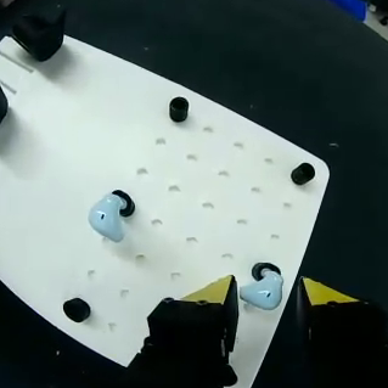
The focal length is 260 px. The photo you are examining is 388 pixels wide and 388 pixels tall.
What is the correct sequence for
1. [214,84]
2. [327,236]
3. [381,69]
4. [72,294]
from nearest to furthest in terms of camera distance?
1. [72,294]
2. [327,236]
3. [214,84]
4. [381,69]

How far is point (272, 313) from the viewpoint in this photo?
0.125 metres

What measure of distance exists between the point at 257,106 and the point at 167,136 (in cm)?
6.6

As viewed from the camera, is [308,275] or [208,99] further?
[208,99]

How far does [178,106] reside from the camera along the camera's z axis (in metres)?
0.140

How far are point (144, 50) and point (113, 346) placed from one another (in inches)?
7.44

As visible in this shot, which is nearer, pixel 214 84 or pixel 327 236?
pixel 327 236

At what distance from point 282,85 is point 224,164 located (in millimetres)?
83

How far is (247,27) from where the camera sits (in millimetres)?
183

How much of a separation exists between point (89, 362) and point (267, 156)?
16.4cm

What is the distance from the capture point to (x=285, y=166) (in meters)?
0.145

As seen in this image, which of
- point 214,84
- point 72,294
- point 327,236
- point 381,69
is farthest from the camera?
point 381,69

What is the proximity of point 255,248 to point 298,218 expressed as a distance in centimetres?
3.2

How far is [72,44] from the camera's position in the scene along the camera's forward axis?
0.512ft

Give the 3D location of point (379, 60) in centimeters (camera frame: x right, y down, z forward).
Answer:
(18.8, -14.7, 19.4)

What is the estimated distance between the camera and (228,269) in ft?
0.424

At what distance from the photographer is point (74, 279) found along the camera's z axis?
12.3cm

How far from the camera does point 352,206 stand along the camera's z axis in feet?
0.492

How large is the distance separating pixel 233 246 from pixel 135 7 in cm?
20.9

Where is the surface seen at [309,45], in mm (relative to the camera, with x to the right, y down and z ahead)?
(95, -135, 185)

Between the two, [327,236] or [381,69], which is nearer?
[327,236]

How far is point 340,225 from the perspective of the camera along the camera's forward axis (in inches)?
5.75

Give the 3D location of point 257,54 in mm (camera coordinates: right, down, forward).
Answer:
(44, -110, 175)
